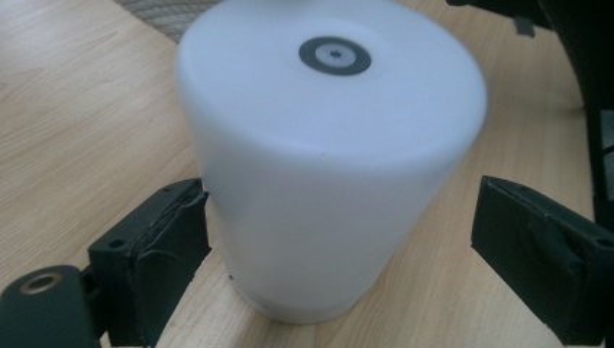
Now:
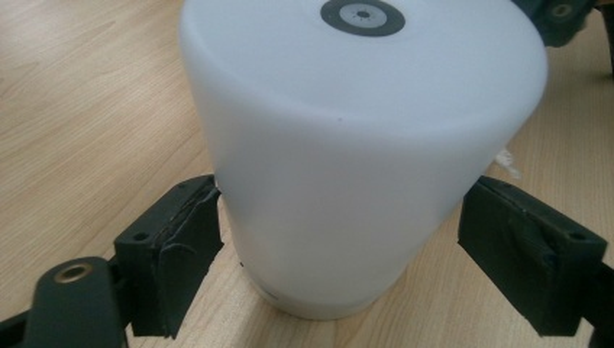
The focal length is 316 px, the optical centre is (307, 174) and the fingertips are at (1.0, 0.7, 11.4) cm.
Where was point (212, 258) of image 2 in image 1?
[198, 264]
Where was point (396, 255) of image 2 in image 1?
[369, 260]
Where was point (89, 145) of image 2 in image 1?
[88, 150]
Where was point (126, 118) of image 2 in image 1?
[125, 125]
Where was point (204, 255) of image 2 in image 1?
[189, 262]
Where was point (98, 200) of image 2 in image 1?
[95, 203]
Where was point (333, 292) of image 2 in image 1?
[313, 294]
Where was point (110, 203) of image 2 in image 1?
[107, 207]
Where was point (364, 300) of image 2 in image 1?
[344, 303]
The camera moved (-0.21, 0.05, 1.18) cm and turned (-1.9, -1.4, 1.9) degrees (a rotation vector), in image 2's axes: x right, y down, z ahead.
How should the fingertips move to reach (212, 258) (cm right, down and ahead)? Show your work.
Match in image 1: (198, 264)
Lens distortion: small
With the camera's turn undone = (198, 264) rotated by (1.9, 1.4, -1.9) degrees = (210, 255)
Disparity in y = 255 − 258 = -3 px, too small to triangulate
Depth ≈ 8.9 cm
Right of the camera = (x − centre x) × depth / focal length = (212 − 307) × 8.9 / 316 = -2.7 cm
Down from the camera = (y − centre y) × depth / focal length = (258 − 174) × 8.9 / 316 = 2.4 cm
Offset = (right, down, depth) − fingertips = (-2.7, 2.4, 8.9) − (1.0, 0.7, 11.4) = (-3.7, 1.7, -2.5) cm
If I closed now, would that point be between the fingertips? maybe
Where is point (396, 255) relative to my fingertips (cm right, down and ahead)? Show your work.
Match in image 1: (369, 260)
Lens distortion: small
With the camera's turn undone = (369, 260) rotated by (1.9, 1.4, -1.9) degrees = (379, 247)
Disparity in x = 379 − 396 = -17 px
Pixels from centre = 379 − 307 = 72 px
Depth = (focal length × move right − pixels from centre × move ahead) / disparity = (316 × (-0.21) − 72 × 1.18) / (-17) = (-66.36 − 84.96) / (-17) = -151.32 / (-17) = 8.9 cm
Right of the camera = (x − centre x) × depth / focal length = (396 − 307) × 8.9 / 316 = 2.5 cm
Down from the camera = (y − centre y) × depth / focal length = (255 − 174) × 8.9 / 316 = 2.3 cm
Offset = (right, down, depth) − fingertips = (2.5, 2.3, 8.9) − (1.0, 0.7, 11.4) = (1.5, 1.6, -2.5) cm
If I closed now, would that point be between the fingertips? maybe
